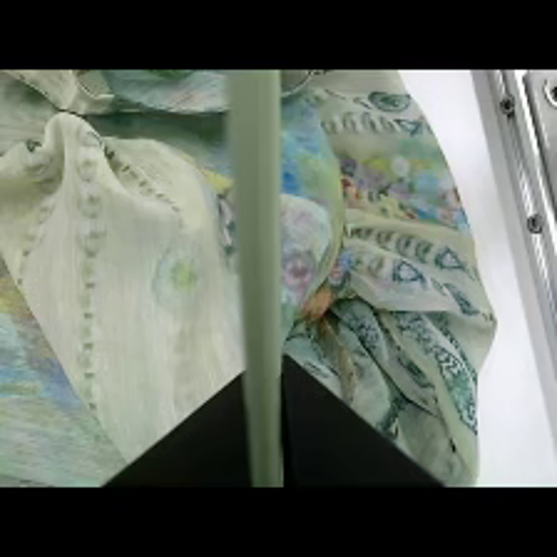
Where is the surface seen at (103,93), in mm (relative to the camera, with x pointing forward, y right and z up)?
(234, -62, 76)

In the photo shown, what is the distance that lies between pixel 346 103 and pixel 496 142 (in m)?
0.099

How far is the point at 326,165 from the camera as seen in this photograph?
26.5 centimetres

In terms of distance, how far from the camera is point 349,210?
279mm

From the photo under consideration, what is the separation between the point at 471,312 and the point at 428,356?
0.033 meters

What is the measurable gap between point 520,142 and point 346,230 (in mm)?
142

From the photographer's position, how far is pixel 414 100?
12.55 inches

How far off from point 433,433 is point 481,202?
5.12 inches

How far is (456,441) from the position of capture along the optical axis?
26.6cm

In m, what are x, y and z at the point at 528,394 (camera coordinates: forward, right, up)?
(0.316, 0.142, -0.056)

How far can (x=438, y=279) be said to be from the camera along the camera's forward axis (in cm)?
27.7

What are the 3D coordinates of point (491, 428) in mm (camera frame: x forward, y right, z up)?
(306, 118, -72)

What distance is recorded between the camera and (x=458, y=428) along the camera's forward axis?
263mm

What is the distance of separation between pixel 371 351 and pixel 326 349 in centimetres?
2.7

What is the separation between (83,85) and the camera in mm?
231

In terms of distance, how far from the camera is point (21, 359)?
0.197 meters

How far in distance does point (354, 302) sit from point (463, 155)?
0.118 meters

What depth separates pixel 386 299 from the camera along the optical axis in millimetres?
270

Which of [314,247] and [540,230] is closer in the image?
[314,247]
